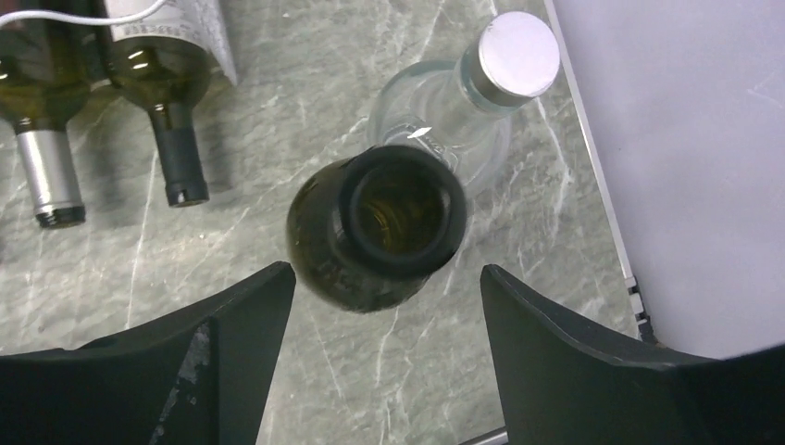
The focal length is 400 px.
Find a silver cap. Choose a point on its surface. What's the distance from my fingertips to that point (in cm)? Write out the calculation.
Where the fingertips would meet: at (384, 271), depth ≈ 14.9 cm
Silver cap: at (514, 53), depth ≈ 14.6 cm
Ahead = object depth - fingertip depth = 14.6 - 14.9 = -0.3 cm
Right of the fingertips ≈ 4.8 cm
Down from the fingertips ≈ -8.0 cm
Straight-line distance = √(ahead² + right² + down²) = √((-0.3)² + 4.8² + (-8.0)²) = 9.3 cm
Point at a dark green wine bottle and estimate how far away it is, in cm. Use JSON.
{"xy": [156, 59], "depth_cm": 28.9}
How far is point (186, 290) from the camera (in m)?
0.34
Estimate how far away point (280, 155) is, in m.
0.37
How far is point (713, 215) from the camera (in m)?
0.35
